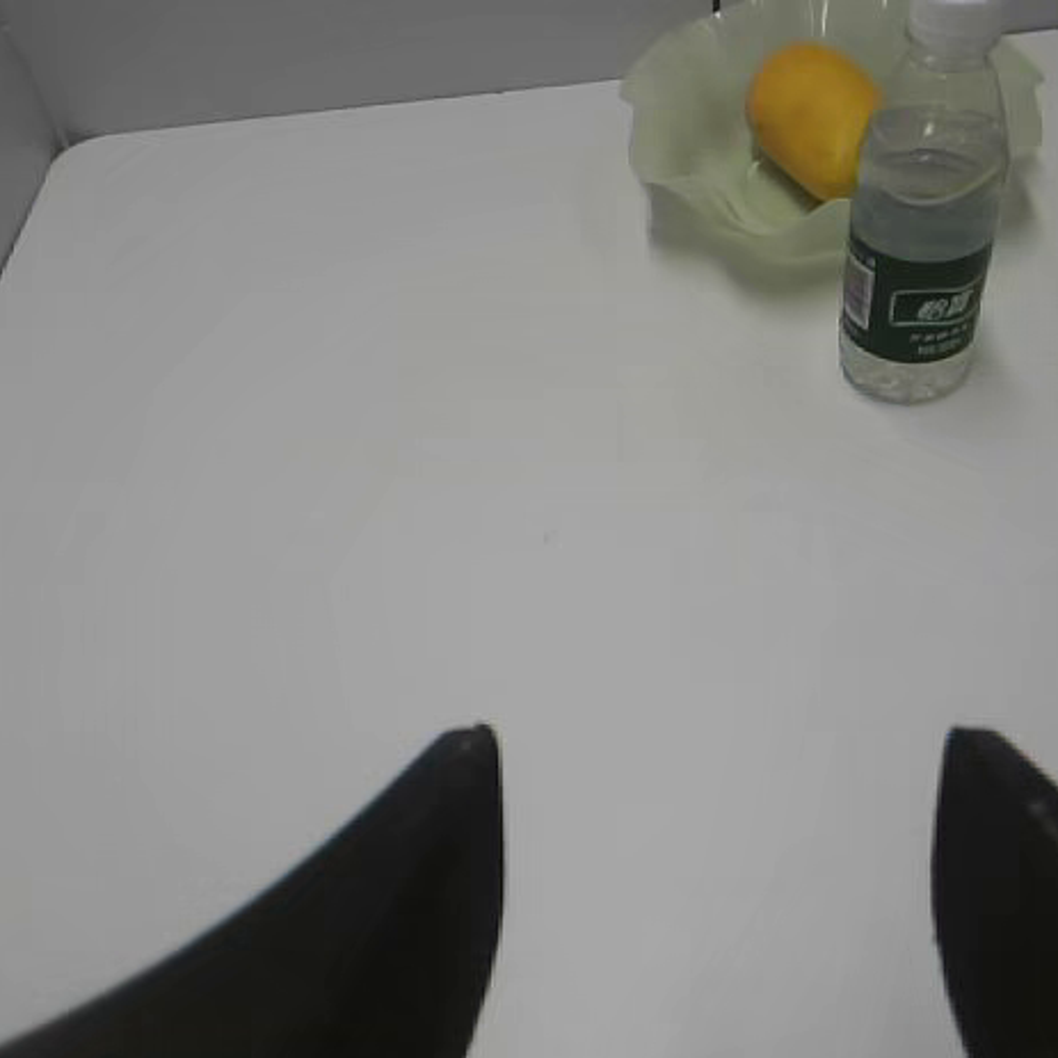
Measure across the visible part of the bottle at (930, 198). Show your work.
Physical size ≈ 5.5 cm
Opposite edges: (857, 187), (999, 210)
Apparent size = √((999 − 857)² + (210 − 187)²) = 144 px
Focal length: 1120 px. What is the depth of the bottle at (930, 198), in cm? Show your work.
Depth = focal length × physical size ÷ apparent size = 1120 × 5.5 ÷ 144 = 42.8 cm
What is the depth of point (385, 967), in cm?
8.2
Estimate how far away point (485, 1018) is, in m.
0.34
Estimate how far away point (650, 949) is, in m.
0.35
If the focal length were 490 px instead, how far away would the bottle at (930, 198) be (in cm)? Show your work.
Depth = focal length × physical size ÷ apparent size = 490 × 5.5 ÷ 144 = 18.7 cm
